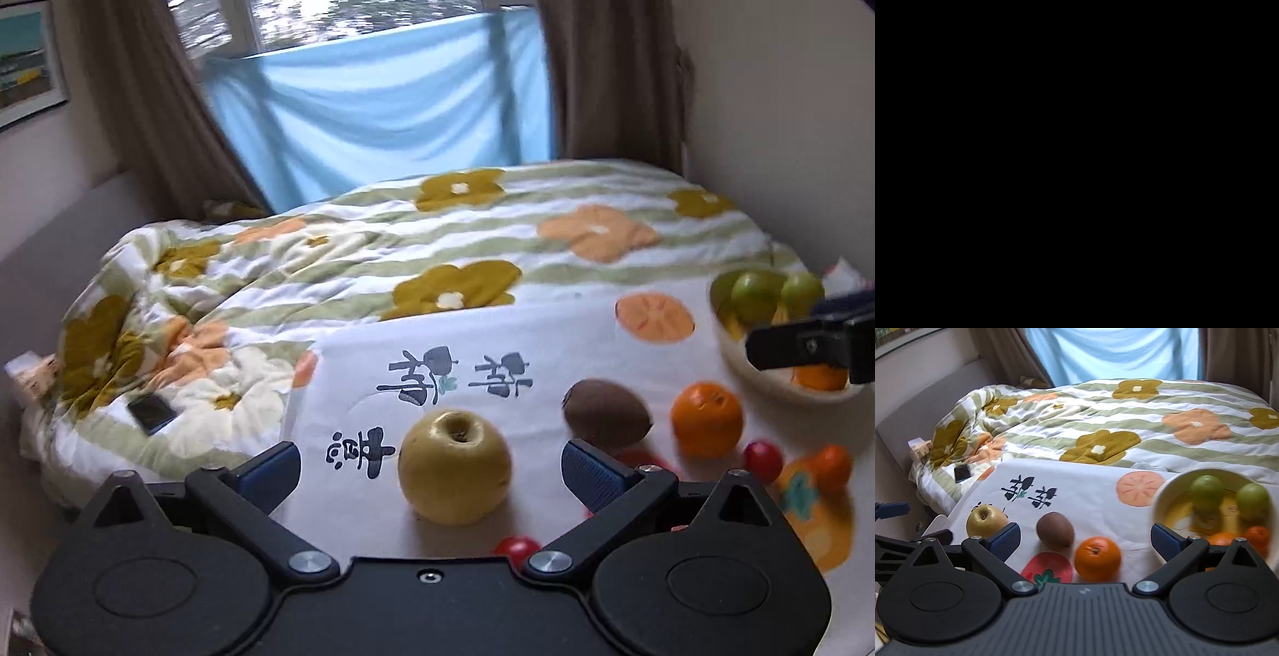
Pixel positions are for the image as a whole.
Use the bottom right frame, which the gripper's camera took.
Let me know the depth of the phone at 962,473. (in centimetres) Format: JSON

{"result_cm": 90.6}

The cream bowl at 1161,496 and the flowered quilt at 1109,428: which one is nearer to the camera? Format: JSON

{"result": "cream bowl"}

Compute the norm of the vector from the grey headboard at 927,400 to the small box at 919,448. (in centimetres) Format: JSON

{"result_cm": 35.4}

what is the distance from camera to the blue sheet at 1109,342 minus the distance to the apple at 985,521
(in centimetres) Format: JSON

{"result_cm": 95.8}

